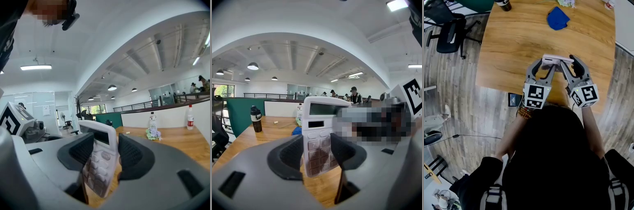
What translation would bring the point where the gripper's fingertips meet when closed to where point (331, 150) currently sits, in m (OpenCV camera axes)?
(0.025, 0.045, 0.001)

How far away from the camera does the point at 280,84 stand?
16.581 feet

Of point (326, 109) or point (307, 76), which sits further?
point (307, 76)

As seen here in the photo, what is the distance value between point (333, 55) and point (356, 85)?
3.19 m

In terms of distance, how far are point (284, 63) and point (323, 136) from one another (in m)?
5.52

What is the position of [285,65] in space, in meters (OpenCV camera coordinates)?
(-2.490, -3.167, 4.080)

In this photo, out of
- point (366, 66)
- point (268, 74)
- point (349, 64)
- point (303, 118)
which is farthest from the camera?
point (268, 74)

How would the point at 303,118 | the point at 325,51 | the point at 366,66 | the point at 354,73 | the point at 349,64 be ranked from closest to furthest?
the point at 303,118 < the point at 366,66 < the point at 325,51 < the point at 349,64 < the point at 354,73

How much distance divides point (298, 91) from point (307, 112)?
6068 millimetres

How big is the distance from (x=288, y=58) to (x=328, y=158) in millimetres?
4868

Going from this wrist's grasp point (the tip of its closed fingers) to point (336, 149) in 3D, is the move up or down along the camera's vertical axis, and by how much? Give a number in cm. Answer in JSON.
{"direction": "down", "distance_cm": 2.7}

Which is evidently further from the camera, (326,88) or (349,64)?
(326,88)

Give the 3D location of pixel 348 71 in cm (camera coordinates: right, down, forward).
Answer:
(240.5, -250.7, 402.4)

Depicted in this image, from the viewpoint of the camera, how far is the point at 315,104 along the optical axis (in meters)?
0.10

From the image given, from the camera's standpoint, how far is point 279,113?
0.76m

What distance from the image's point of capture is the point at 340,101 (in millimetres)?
117

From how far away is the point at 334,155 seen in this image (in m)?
0.09

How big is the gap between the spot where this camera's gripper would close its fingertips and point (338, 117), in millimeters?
47

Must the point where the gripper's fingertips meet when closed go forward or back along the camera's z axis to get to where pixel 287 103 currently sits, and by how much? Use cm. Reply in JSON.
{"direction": "forward", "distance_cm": 65.9}

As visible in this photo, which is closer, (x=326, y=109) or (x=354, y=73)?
(x=326, y=109)

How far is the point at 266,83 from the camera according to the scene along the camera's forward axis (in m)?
4.53

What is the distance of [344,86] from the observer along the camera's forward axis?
17.593 ft

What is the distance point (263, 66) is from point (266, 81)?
146.9cm

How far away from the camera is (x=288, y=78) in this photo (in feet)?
16.73

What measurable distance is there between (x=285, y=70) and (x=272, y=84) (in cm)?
174.8

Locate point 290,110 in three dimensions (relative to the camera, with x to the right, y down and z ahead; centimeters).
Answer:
(-36.6, 8.2, 79.8)

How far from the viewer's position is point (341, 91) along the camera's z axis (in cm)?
556.8
